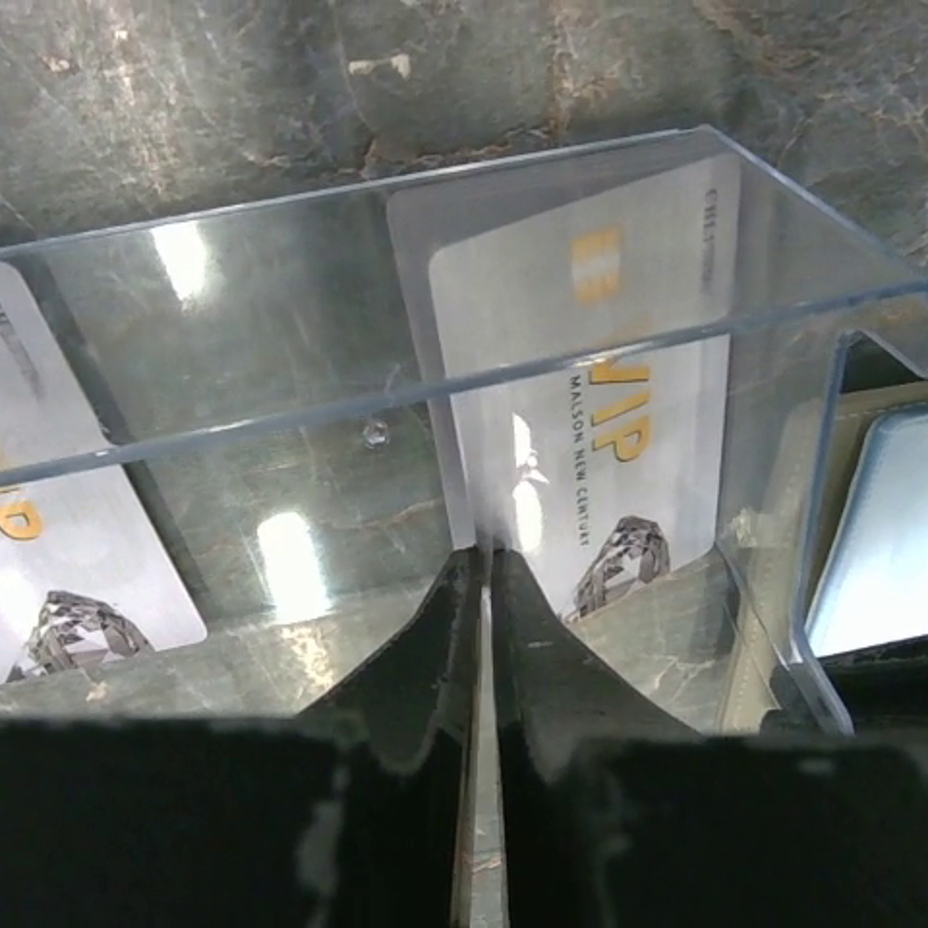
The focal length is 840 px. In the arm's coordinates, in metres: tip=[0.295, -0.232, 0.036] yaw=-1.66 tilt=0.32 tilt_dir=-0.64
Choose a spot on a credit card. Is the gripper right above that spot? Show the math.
Credit card: at (594, 389)
Where the gripper would land: (470, 503)
Offset right in the picture ~ 0.023 m
Offset up in the picture ~ 0.024 m
Picture right, in the arm's axes = (cos(yaw), sin(yaw)) = (cos(-1.66), sin(-1.66)) = (-0.089, -0.996)
Picture up, in the arm's axes = (-sin(yaw), cos(yaw)) = (0.996, -0.089)
Move = offset right * picture right + offset up * picture up = 0.023 * (-0.089, -0.996) + 0.024 * (0.996, -0.089) = (0.022, -0.025) m
Target = tip + move = (0.295, -0.232) + (0.022, -0.025) = (0.317, -0.257) m
Distance to move = sqrt(0.022**2 + (-0.025)**2) = 0.033 m
Lined up (within 0.02 m)? 0.033 >= 0.02, so no
